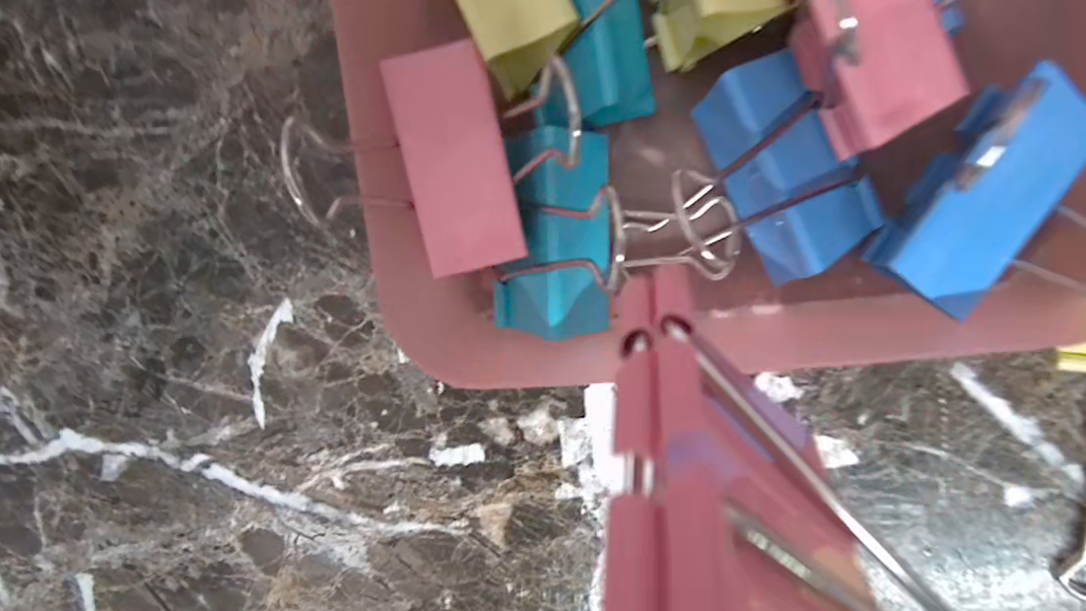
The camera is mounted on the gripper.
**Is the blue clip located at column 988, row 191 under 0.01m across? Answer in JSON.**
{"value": false}

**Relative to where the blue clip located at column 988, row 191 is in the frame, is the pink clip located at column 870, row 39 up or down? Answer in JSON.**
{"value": "up"}

